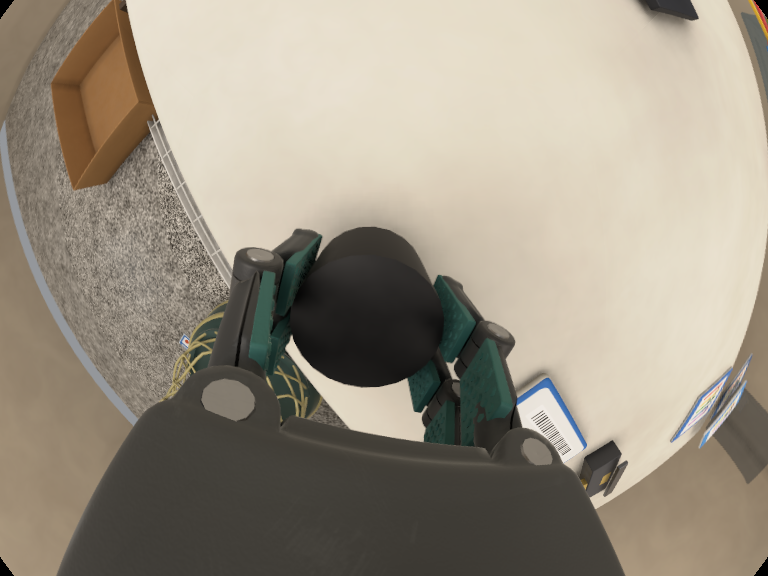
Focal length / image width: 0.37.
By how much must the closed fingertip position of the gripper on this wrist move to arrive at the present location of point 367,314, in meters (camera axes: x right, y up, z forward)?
(0.003, 0.003, -0.028)

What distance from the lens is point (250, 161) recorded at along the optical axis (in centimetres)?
15.6

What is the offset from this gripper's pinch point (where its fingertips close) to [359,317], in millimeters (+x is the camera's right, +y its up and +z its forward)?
(0, 1, -27)

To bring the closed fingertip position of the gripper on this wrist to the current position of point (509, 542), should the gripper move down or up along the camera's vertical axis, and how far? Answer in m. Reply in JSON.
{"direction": "down", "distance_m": 0.021}

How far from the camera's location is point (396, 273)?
9.6 cm

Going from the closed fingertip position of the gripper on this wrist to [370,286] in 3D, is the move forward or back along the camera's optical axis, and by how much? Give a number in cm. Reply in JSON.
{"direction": "back", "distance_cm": 3.2}

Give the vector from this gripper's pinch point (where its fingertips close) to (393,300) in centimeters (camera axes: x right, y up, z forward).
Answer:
(1.2, 0.8, -3.0)

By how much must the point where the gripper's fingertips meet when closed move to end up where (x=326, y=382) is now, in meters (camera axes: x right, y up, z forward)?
(-0.040, -0.068, 0.098)

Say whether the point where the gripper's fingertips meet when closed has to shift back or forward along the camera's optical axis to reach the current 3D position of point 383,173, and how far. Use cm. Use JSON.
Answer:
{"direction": "forward", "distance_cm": 3.5}

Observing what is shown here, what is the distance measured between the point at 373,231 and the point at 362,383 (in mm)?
69

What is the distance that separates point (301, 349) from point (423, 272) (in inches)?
2.26

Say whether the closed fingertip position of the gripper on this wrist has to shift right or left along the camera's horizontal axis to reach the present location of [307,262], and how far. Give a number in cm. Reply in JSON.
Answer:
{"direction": "left", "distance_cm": 2.2}

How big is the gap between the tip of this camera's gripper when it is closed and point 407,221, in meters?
0.076

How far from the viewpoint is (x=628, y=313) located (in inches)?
8.35

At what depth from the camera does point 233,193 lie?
0.163 meters

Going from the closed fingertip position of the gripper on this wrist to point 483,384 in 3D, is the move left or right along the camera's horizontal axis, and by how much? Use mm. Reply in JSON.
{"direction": "right", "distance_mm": 37}

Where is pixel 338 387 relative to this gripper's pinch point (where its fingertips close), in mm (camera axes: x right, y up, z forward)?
(-30, -73, 101)

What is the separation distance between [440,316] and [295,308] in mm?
54

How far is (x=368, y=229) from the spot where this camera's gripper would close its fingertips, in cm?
4.1

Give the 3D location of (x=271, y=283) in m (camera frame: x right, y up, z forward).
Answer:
(-0.030, 0.001, 0.071)
